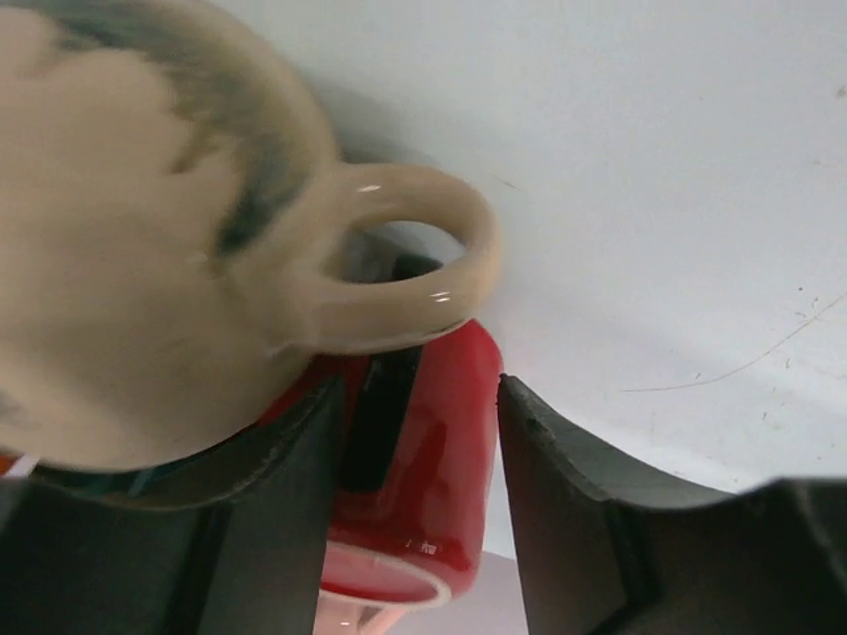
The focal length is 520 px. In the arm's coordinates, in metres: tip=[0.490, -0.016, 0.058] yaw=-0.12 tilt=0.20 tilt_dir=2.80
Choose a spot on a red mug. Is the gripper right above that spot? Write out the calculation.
Red mug: pixel (432, 450)
Going straight down, the gripper lands at: (421, 382)
Offset right in the image ≈ 0.006 m
Offset up in the image ≈ -0.002 m
Image right, in the arm's axes = (cos(yaw), sin(yaw)) = (cos(-0.12), sin(-0.12)) = (0.993, -0.120)
Image up, in the arm's axes = (-sin(yaw), cos(yaw)) = (0.120, 0.993)
Move = offset right × image right + offset up × image up = 0.006 × (0.993, -0.120) + (-0.002) × (0.120, 0.993) = (0.006, -0.003) m
Goal = tip + move = (0.490, -0.016) + (0.006, -0.003) = (0.496, -0.019) m
Length of the move = √(0.006² + (-0.003)²) = 0.007 m
Lined up (within 0.02 m)? 0.007 < 0.02, so yes
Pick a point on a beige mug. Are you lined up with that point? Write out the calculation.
Beige mug: pixel (144, 240)
Going straight down, the gripper lands at: (421, 382)
Offset right in the image ≈ -0.036 m
Offset up in the image ≈ 0.073 m
Image right, in the arm's axes = (cos(yaw), sin(yaw)) = (cos(-0.12), sin(-0.12)) = (0.993, -0.120)
Image up, in the arm's axes = (-sin(yaw), cos(yaw)) = (0.120, 0.993)
Move = offset right × image right + offset up × image up = -0.036 × (0.993, -0.120) + 0.073 × (0.120, 0.993) = (-0.027, 0.077) m
Goal = tip + move = (0.490, -0.016) + (-0.027, 0.077) = (0.463, 0.061) m
Length of the move = √((-0.027)² + 0.077²) = 0.082 m
Lined up (within 0.02 m)? 0.082 ≥ 0.02, so no
